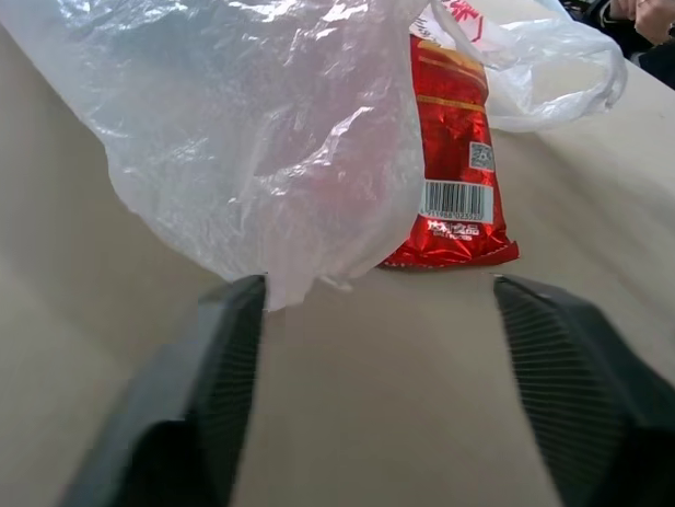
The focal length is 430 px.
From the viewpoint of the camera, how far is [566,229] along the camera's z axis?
0.810 ft

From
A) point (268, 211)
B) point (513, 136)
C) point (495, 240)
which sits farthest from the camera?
point (513, 136)

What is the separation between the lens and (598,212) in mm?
271

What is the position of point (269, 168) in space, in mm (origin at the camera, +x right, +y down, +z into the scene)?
(-18, -23, 116)

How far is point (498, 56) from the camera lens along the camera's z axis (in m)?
0.30

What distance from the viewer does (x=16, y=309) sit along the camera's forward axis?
11.9 centimetres

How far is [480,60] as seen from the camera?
0.817 feet

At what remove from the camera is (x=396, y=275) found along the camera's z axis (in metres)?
0.17

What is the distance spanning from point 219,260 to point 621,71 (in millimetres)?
296

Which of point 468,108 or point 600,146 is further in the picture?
point 600,146

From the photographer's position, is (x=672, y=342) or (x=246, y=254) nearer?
(x=246, y=254)

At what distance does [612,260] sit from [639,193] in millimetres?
100

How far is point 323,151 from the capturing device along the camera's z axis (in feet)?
0.38

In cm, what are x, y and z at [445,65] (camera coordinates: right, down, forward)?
(5.6, -9.7, 22.3)

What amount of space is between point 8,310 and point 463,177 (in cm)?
18.4

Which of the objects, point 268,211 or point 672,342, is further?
point 672,342

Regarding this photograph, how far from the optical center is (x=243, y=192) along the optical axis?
0.381 ft

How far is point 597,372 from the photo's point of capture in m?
0.07

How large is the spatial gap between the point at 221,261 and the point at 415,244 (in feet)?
0.31

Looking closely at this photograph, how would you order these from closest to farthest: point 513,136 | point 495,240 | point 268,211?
point 268,211 < point 495,240 < point 513,136

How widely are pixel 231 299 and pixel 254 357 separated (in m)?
0.01

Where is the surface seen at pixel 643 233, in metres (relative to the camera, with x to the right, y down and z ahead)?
(0.195, -0.013, 0.271)

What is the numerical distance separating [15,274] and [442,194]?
0.17m
